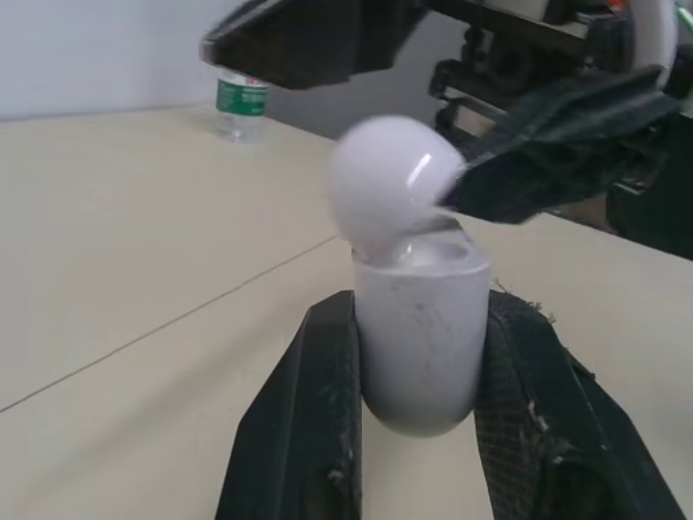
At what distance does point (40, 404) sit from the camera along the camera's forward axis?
0.26 metres

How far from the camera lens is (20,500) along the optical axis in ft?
0.70

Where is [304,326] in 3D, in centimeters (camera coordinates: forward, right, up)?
(7.7, -0.6, -1.0)

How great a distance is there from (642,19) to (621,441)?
0.12 m

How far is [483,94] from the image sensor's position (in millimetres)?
161

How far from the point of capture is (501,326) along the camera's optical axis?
0.07m

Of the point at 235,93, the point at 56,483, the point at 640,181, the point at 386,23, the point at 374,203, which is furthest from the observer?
the point at 235,93

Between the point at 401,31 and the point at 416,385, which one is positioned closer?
the point at 416,385

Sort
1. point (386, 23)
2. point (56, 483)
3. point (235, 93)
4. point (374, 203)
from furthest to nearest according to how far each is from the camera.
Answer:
point (235, 93)
point (56, 483)
point (386, 23)
point (374, 203)

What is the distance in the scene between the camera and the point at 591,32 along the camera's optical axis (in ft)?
0.44

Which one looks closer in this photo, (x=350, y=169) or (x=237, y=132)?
(x=350, y=169)

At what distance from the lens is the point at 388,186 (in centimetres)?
7.2

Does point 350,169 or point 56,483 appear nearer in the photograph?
point 350,169

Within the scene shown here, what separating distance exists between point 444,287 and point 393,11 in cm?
11.7

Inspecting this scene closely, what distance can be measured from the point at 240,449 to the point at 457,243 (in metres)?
0.04

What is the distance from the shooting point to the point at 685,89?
6.28 inches

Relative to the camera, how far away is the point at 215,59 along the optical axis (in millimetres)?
121

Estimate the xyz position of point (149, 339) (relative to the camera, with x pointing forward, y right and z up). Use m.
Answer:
(0.314, -0.115, -0.047)

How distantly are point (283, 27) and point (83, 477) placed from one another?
202 millimetres

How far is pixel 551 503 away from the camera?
6.0 cm

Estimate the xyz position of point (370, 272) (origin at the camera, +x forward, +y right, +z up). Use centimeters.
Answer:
(7.5, 0.3, -0.2)
